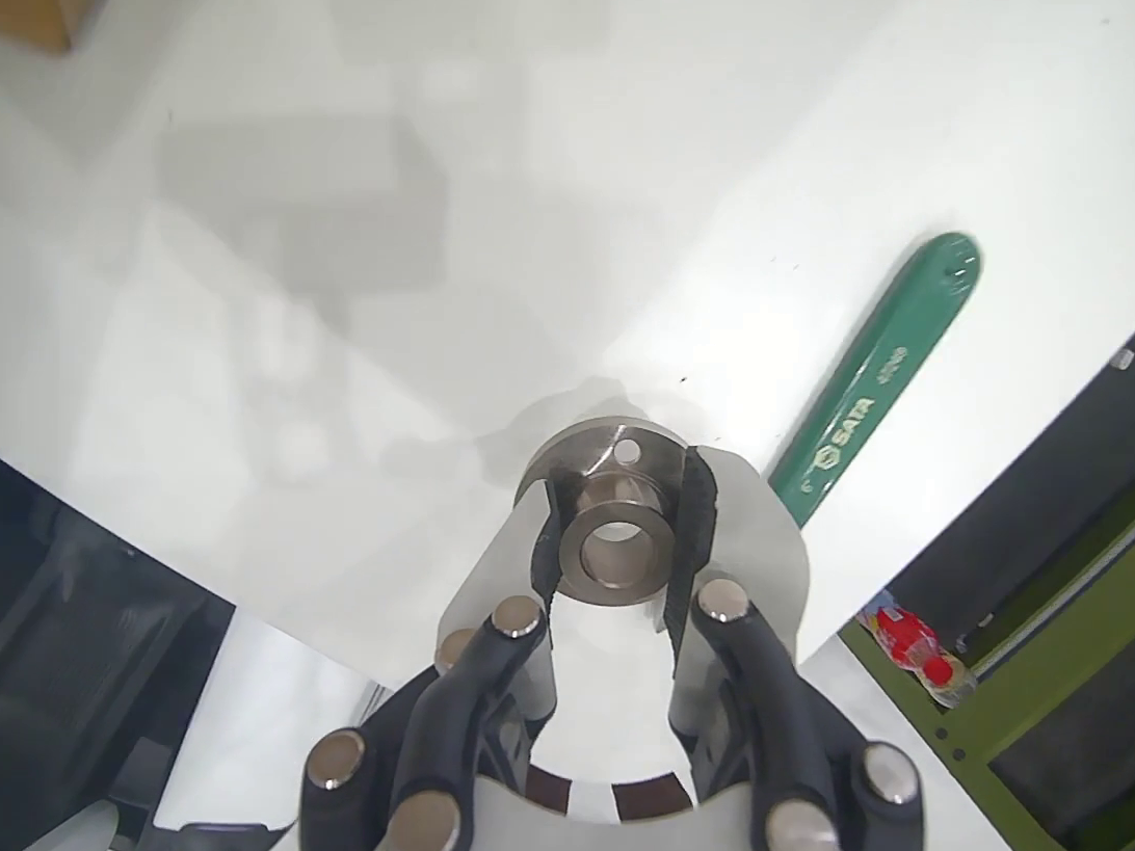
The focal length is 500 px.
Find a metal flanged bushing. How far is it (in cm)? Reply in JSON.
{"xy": [594, 457], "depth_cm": 12.6}
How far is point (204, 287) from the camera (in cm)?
13.5
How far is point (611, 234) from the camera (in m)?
0.138
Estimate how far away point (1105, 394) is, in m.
0.698
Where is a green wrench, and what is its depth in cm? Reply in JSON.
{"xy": [882, 354], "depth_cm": 14.0}
